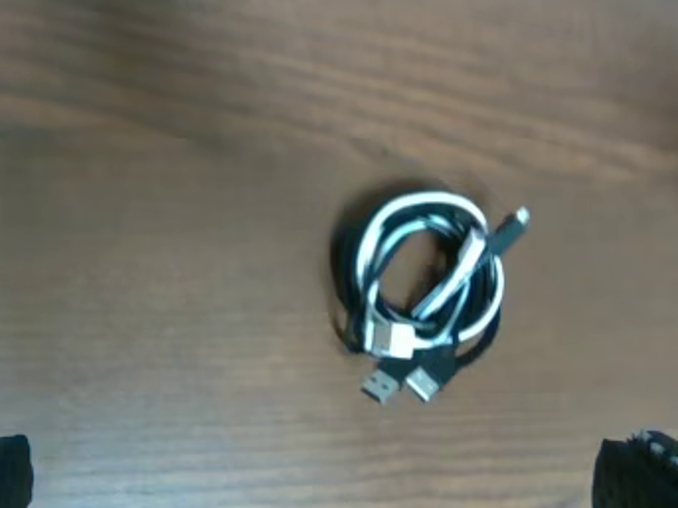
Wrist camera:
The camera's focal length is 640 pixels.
Pixel (242, 311) and pixel (475, 382): how much farther off is the second one?
a: 0.022 m
b: 0.032 m
c: 0.045 m
d: 0.016 m
c
Camera-to-pixel (447, 358) range?
a: 0.522 m
b: 0.921 m
c: 0.296 m
d: 0.168 m
c
Am I right that pixel (362, 42) is closer to the camera than pixel (85, 28), or not?
a: No
b: Yes
a
